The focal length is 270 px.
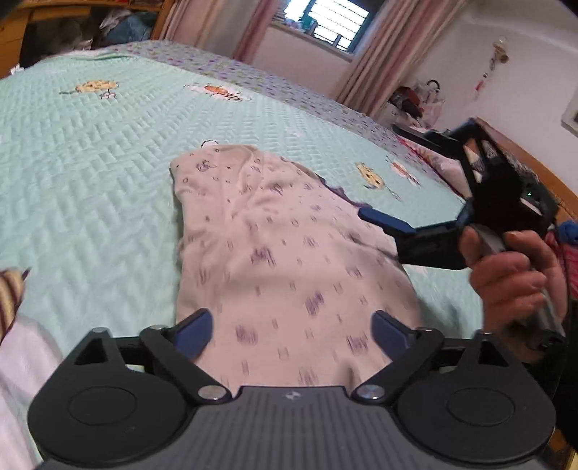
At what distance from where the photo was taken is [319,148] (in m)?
0.553

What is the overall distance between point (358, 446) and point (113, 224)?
21.8 centimetres

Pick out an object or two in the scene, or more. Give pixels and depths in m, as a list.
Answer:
- mint-green quilted bed cover (90,173): 0.205 m

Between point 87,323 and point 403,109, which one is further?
point 403,109

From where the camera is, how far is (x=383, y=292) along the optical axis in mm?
242

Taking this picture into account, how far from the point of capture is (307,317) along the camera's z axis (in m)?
0.191

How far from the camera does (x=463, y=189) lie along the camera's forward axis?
3.747ft

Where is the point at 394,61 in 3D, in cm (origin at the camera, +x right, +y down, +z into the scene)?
(96.3, -179.8, 199.2)

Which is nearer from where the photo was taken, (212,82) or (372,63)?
(212,82)

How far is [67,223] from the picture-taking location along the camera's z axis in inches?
6.22

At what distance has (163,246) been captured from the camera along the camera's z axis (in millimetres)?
194

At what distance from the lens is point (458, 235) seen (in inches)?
8.73

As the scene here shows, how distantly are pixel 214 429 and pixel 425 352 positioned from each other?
0.232ft

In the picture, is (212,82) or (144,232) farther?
(212,82)

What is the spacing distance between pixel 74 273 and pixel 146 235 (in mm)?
68

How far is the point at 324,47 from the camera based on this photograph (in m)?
2.008

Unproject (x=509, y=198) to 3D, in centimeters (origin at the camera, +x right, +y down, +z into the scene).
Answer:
(19.5, -4.7, 18.3)

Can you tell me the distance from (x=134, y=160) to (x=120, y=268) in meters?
0.151
